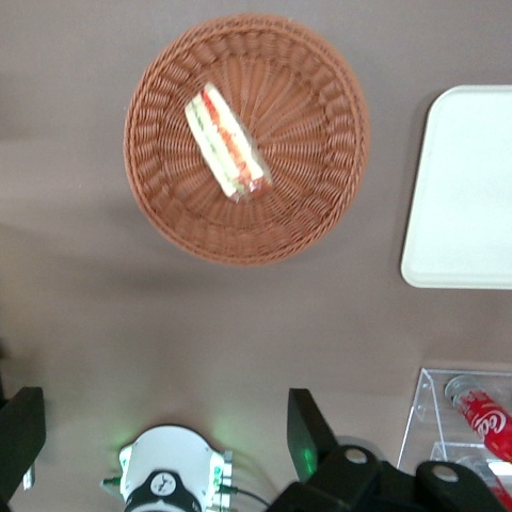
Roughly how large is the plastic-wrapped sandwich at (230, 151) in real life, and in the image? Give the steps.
True size ~ 15.0 cm
Edges: (197, 94), (256, 197)
Size in the image = sqrt((256 - 197)**2 + (197 - 94)**2) = 119 px
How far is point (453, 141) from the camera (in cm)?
52.4
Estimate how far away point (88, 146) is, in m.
0.562
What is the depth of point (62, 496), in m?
0.804
